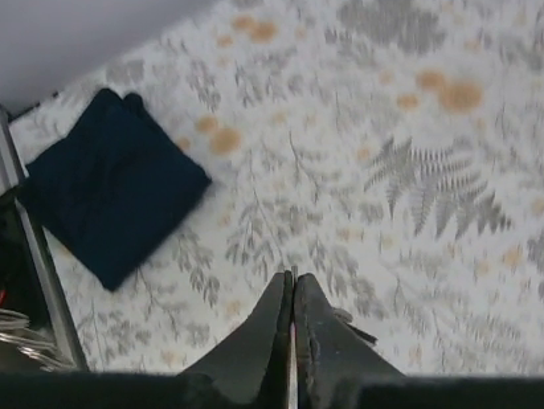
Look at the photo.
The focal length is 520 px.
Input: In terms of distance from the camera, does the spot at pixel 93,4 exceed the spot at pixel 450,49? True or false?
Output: True
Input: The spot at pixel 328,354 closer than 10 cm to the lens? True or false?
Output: True
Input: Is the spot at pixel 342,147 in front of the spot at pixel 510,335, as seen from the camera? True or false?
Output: False
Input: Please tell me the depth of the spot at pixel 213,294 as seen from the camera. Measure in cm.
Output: 50.4
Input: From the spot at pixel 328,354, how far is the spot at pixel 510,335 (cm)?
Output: 37.8
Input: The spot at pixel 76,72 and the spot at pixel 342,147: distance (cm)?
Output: 47.1
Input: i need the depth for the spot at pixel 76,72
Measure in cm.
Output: 80.7
